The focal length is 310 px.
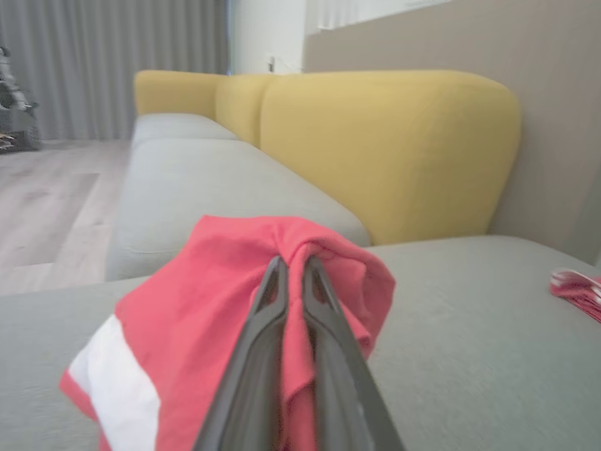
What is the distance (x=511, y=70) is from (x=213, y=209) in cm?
79.6

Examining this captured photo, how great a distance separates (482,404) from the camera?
0.253 metres

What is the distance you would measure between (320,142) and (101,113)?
3065 millimetres

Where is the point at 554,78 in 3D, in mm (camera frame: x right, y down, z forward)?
(562, -326, 678)

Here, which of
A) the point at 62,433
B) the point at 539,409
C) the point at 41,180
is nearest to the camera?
the point at 62,433

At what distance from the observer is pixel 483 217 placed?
772mm

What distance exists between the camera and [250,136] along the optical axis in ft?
5.553

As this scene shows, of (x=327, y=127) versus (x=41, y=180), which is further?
(x=41, y=180)

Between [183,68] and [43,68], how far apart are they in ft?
4.160

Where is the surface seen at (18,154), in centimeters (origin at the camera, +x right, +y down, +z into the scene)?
(-226.3, -57.5, 233.7)

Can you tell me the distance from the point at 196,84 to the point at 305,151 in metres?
1.892

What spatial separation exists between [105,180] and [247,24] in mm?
1783

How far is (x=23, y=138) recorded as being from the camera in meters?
2.427

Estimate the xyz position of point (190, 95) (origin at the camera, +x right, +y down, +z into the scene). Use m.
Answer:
(-0.911, -1.077, 2.538)

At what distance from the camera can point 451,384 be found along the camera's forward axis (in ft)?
0.883

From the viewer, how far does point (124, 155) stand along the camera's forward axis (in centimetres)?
256.7

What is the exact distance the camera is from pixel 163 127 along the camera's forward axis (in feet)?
5.916

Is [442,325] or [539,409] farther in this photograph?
[442,325]

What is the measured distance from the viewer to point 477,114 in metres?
0.636

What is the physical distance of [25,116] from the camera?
2.473 metres

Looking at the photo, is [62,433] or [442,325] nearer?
[62,433]

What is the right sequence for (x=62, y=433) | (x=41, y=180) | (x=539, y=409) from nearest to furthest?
(x=62, y=433) < (x=539, y=409) < (x=41, y=180)

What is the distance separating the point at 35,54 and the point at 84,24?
0.518 meters
